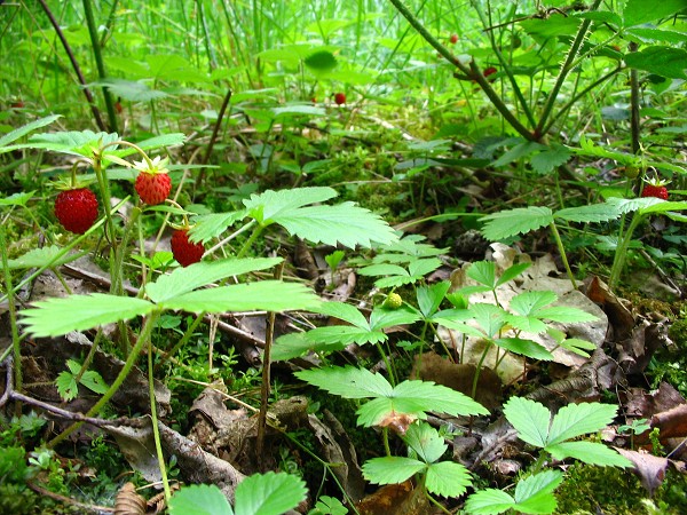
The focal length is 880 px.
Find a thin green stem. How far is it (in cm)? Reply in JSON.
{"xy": [156, 425], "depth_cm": 25.5}
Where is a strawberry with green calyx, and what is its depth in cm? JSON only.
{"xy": [76, 205], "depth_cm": 29.0}
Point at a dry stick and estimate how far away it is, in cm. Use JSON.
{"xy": [267, 375], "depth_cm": 27.7}
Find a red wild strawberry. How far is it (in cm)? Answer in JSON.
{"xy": [152, 181], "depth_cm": 26.6}
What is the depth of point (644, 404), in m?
0.311
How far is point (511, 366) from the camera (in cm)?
33.4
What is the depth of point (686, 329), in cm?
34.3
